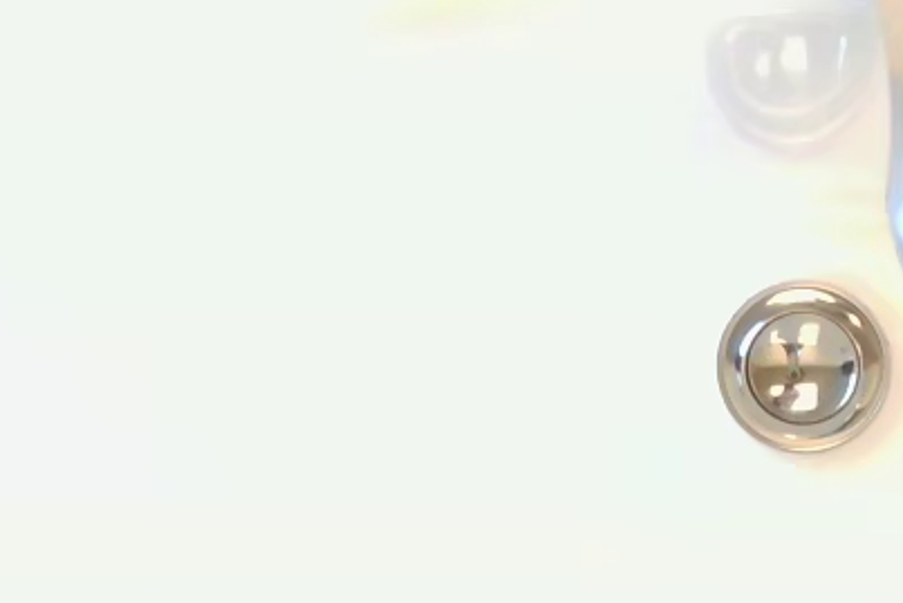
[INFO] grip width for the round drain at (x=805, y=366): 57 mm.
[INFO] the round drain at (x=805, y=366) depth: 452 mm.
